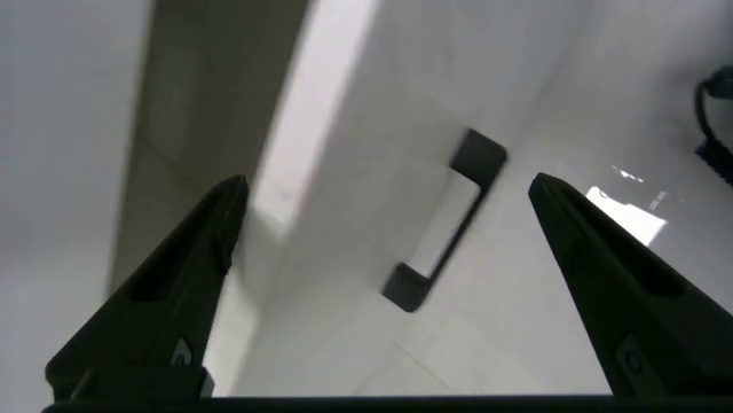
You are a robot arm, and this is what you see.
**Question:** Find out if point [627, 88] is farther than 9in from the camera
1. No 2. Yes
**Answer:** 2

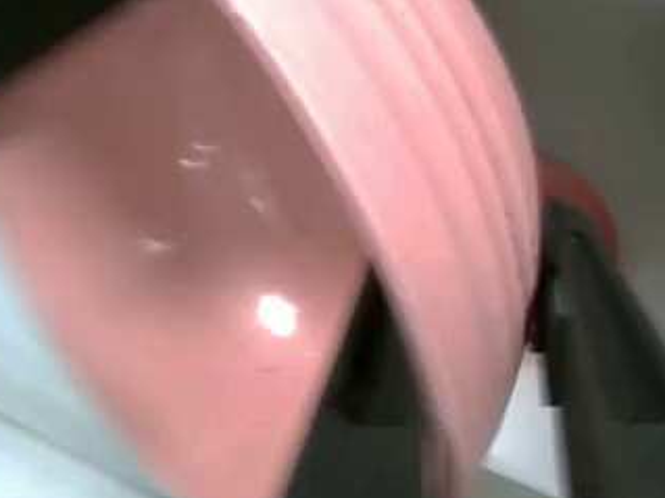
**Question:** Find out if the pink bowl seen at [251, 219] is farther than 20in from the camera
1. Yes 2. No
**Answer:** 2

